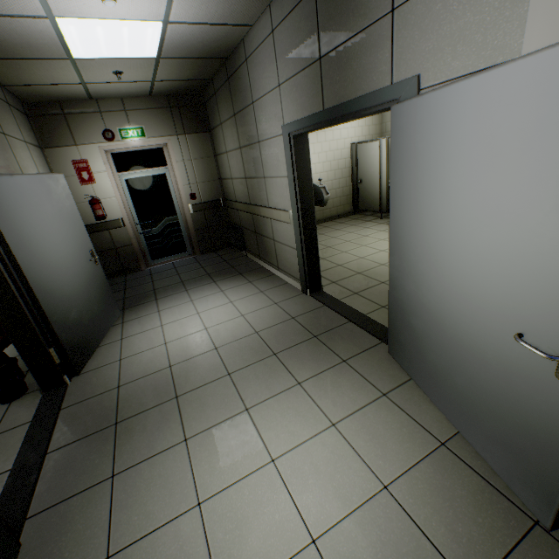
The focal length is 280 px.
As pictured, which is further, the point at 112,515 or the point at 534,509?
the point at 112,515

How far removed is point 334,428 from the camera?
6.66 feet

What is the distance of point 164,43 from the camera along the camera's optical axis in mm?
3336

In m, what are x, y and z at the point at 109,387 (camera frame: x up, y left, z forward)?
(-1.08, 1.70, 2.79)

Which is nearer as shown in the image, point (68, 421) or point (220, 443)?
point (220, 443)

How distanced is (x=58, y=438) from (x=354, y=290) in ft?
11.5

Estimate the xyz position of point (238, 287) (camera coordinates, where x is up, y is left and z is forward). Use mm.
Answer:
(-137, 687, 4625)

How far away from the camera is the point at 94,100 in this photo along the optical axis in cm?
509

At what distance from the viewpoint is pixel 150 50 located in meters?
3.46

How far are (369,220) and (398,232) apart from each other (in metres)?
5.83

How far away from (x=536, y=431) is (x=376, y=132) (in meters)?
8.43

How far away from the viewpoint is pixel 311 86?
2.68m

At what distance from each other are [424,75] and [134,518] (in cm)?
322

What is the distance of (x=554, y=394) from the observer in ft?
3.87

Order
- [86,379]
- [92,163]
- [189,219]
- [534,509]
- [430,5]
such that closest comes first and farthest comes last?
[534,509] → [430,5] → [86,379] → [92,163] → [189,219]

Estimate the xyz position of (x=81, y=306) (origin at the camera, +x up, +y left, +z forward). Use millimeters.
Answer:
(-315, 2339, 3305)

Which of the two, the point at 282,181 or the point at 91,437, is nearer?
the point at 91,437

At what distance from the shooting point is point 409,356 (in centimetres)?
228

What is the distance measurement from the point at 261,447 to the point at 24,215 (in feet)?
9.93

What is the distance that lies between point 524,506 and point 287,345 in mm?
2012

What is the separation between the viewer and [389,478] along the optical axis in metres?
1.68

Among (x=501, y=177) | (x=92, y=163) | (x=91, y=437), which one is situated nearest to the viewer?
(x=501, y=177)

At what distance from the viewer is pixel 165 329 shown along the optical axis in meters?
3.69
